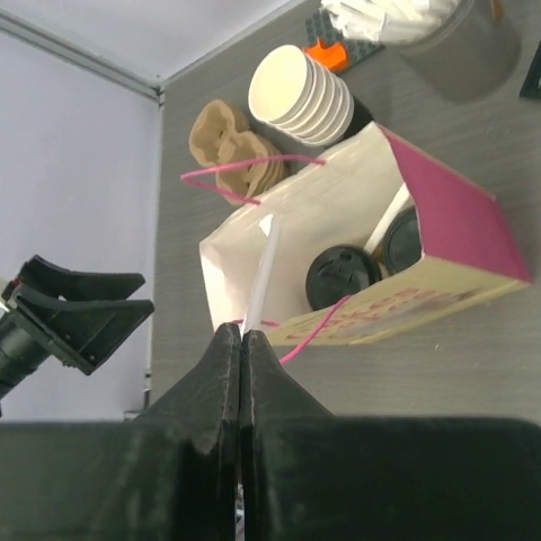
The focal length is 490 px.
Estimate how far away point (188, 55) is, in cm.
101.4
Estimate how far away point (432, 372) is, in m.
0.585
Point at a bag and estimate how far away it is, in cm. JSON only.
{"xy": [329, 203], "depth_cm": 46.9}
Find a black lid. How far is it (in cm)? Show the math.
Location: (343, 271)
Endpoints: (306, 289), (370, 256)
Span in the image = √((370 - 306)² + (289 - 256)²) = 72 px
Actual span ≈ 8.1 cm
Depth = focal length × actual span / span in the image = 490 × 8.1 / 72 = 55.1 cm
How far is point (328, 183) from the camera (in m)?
0.431
